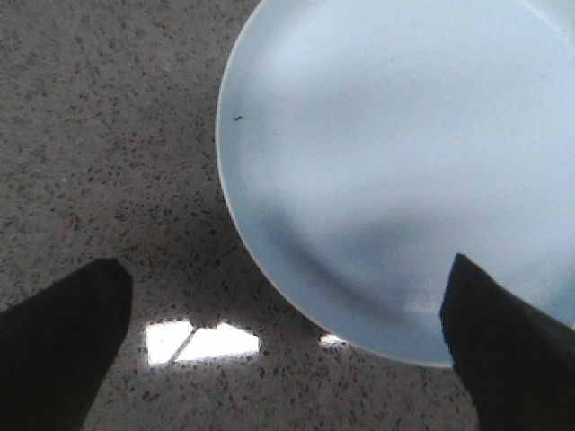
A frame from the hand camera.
**What is the depth value of the point at [4, 224]? Answer in centimetres. A rough figure will do. Digits only.**
19

**How far from the camera would you say the point at [522, 349] is? Answer in centimetres. A rough figure will do. Digits only.**
7

**How much distance separates the camera from the point at [450, 338]? Answer in centimetres. A rough figure will do. Digits only.**
10

**I'd like to know the distance between the point at [522, 349] and the point at [208, 292]. Answer in centimetres. A rough figure will do. Digits only.**
14

